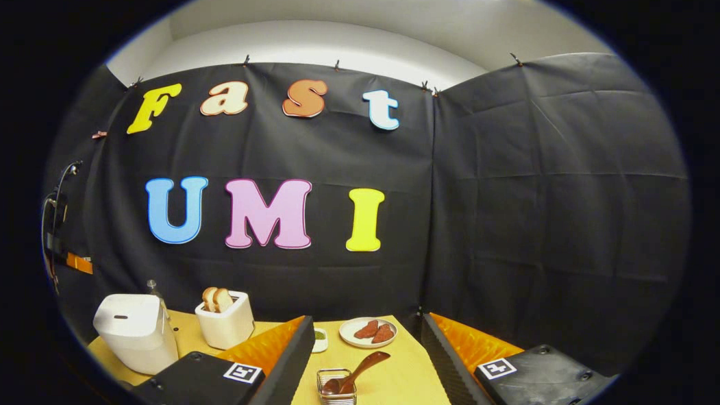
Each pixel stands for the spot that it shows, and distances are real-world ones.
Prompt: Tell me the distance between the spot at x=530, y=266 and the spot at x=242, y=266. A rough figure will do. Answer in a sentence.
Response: That's roughly 111 cm.

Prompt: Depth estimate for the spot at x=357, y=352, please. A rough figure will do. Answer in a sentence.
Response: The depth is 51 cm.

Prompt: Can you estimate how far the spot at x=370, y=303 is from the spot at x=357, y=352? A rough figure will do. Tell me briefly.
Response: About 44 cm, straight-line.

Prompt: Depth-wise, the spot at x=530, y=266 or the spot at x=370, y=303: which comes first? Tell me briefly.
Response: The spot at x=530, y=266.

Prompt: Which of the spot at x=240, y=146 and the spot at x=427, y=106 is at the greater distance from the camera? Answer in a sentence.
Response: The spot at x=427, y=106 is further away.

